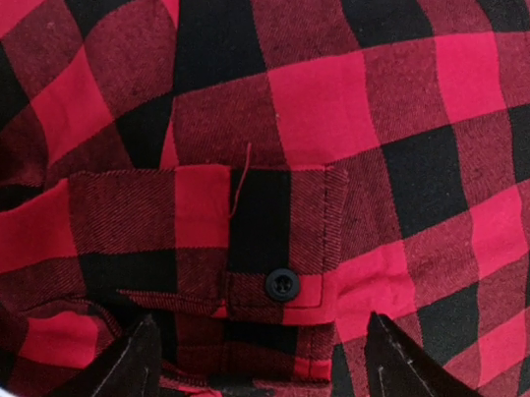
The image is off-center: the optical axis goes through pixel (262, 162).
Input: Using camera axes x right, y down, z forward, what displacement in inches would take the gripper's fingertips to the black button?
Output: (0.3, -0.3, 0.9)
